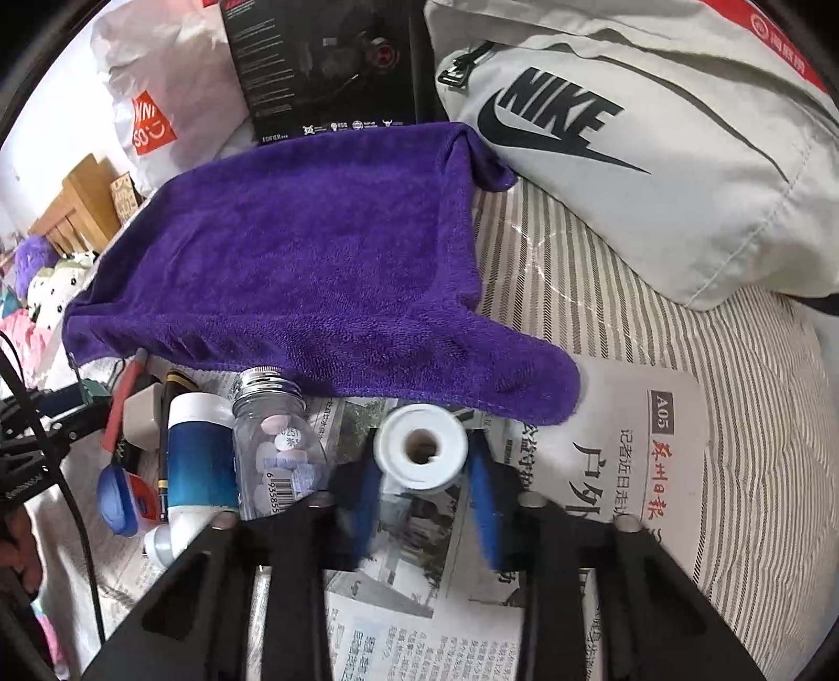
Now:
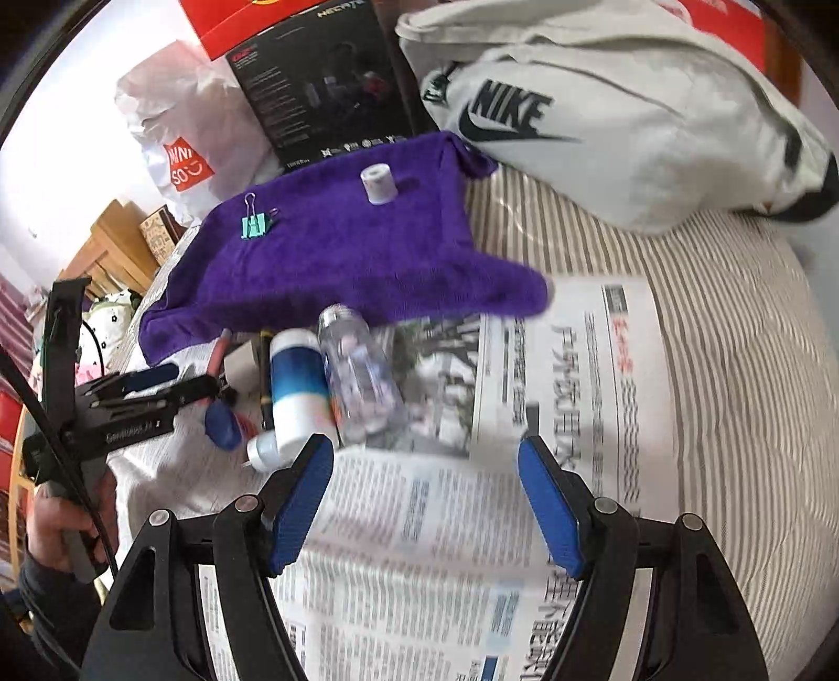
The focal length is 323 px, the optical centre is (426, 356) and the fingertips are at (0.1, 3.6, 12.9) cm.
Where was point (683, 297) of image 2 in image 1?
[727, 404]
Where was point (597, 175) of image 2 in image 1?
[660, 223]
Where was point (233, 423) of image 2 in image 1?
[128, 498]
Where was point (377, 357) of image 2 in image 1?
[313, 454]
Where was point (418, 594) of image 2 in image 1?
out of view
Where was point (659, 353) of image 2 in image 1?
[699, 493]
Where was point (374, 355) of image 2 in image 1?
[308, 449]
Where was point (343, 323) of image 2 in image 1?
[266, 399]
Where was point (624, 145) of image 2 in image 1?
[708, 196]
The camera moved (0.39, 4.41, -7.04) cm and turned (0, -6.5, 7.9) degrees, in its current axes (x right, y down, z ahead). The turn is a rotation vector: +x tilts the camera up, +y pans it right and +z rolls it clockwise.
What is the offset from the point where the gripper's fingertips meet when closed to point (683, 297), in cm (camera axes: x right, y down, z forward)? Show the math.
In image 1: (727, 404)
Lens distortion: too large to triangulate
Depth ≈ 17.5 cm
Right of the camera ≈ 18.4 cm
Down from the camera ≈ -4.3 cm
From the fingertips = (right, down, depth) − fingertips = (18.4, -4.3, 17.5) − (0.1, 3.6, 12.9) = (18.3, -7.9, 4.6) cm
If I closed now, would that point be between the fingertips? no
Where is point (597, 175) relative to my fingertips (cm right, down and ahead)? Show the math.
In image 1: (660, 223)
Lens distortion: too large to triangulate
Depth ≈ 19.0 cm
Right of the camera ≈ 12.8 cm
Down from the camera ≈ -13.6 cm
From the fingertips = (right, down, depth) − fingertips = (12.8, -13.6, 19.0) − (0.1, 3.6, 12.9) = (12.7, -17.2, 6.1) cm
If I closed now, would that point be between the fingertips? no
